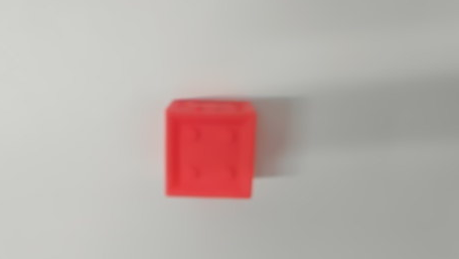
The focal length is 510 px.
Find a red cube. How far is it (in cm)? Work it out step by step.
Location: (209, 133)
Endpoints: (166, 147), (254, 149)
Span in the image = √((254 − 166)² + (149 − 147)²) = 88 px
True span ≈ 5.2 cm
Depth = focal length × true span ÷ span in the image = 510 × 5.2 ÷ 88 = 30.1 cm
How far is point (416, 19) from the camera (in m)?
0.329
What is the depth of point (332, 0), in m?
0.326
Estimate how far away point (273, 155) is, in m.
0.356
